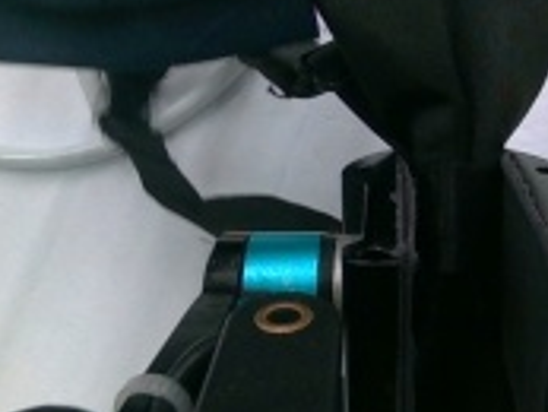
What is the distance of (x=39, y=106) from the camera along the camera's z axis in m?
0.206

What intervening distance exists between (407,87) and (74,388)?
0.132 meters

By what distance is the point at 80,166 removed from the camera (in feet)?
0.647

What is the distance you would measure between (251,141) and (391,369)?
11.9 cm

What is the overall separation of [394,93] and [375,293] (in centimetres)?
2.6

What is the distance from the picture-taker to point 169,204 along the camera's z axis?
181mm

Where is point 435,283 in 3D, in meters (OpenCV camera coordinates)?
(0.020, 0.009, 0.082)

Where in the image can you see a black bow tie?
(457, 1)

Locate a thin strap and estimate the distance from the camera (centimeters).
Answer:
(147, 156), 18.6 centimeters

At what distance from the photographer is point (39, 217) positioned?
0.645 feet

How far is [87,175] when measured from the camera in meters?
0.196

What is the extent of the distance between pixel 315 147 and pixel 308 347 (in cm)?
12.3

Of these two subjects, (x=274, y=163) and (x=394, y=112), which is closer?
(x=394, y=112)

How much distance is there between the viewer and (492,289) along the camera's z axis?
8.3 centimetres

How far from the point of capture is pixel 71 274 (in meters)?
0.190

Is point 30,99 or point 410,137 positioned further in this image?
point 30,99

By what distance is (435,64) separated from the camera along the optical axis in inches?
3.18

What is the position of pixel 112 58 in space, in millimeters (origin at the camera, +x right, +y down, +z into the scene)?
(-23, -21, 104)

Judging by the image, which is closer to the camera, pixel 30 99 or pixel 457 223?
pixel 457 223
